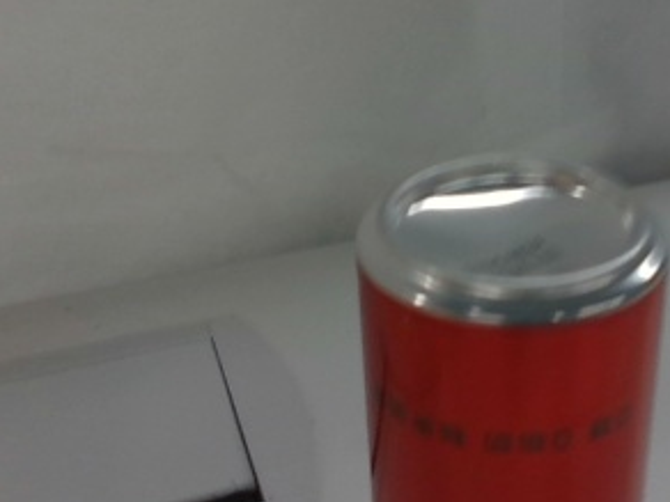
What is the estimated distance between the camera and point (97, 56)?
0.408m

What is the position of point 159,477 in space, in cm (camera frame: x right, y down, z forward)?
(-5.8, 7.6, 35.9)

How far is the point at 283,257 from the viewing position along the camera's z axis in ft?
1.550

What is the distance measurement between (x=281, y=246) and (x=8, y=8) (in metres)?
0.153

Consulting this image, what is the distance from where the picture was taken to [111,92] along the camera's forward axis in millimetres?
419

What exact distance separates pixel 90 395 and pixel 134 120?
109 mm

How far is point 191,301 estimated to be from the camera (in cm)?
44.7

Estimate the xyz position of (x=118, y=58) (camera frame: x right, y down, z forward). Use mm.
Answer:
(-81, -73, 411)

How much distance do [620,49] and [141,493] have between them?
28.5 cm

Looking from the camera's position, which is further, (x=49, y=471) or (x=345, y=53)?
(x=345, y=53)

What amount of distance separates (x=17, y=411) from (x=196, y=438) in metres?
0.068

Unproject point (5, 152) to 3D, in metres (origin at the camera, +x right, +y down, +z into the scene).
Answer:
(-0.124, -0.038, 0.422)

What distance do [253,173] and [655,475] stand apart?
21.5cm

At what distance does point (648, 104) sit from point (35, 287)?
0.291 metres

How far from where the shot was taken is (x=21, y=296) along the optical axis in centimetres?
45.9

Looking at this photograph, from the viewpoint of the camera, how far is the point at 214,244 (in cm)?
47.0

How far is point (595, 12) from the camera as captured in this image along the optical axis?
456 millimetres

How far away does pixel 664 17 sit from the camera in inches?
18.34

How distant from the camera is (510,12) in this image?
44.4cm

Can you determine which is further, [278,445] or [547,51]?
[547,51]
